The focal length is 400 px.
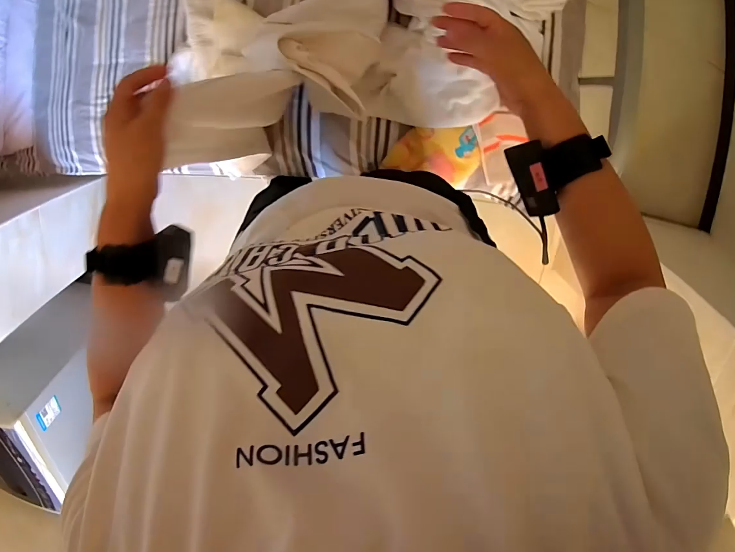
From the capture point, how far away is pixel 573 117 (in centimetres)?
31.2

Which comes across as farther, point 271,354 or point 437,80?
point 437,80

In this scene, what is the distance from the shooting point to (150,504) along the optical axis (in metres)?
0.159

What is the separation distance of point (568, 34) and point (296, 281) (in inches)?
30.69

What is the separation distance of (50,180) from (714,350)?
4.940 feet

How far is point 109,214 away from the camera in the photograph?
28.7 centimetres

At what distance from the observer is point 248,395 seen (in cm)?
19.5

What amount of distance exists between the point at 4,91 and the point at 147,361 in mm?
959

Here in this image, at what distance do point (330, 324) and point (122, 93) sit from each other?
0.885 feet

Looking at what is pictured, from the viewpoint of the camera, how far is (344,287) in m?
0.227

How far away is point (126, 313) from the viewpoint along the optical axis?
1.007ft

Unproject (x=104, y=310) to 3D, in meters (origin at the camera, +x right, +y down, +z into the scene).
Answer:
(-0.233, 0.031, 0.296)

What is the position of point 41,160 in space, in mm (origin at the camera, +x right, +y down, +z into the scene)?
(-842, -302, 735)

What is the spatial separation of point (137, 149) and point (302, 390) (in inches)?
9.52

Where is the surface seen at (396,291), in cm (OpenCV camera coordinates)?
(1.6, 0.9, 22.1)

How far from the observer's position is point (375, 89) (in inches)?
27.24

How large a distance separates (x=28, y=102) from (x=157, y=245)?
83.6 centimetres

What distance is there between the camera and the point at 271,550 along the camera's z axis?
138 mm

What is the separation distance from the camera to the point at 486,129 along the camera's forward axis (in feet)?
2.530

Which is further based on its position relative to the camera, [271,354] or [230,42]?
[230,42]
